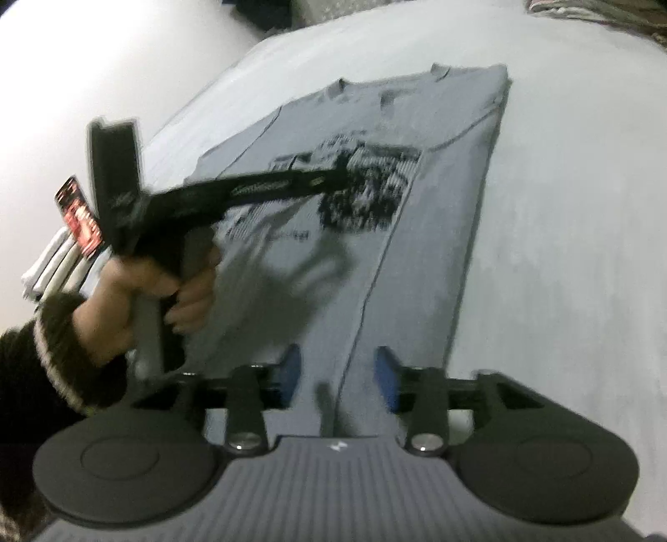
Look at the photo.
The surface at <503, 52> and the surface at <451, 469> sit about 51 cm from each other.
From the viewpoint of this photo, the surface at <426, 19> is 57 cm away.
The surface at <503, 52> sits 32 cm from the camera.
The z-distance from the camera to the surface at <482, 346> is 15 cm.
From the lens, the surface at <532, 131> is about 21 cm away.
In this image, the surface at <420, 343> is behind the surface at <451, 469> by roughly 11 cm.
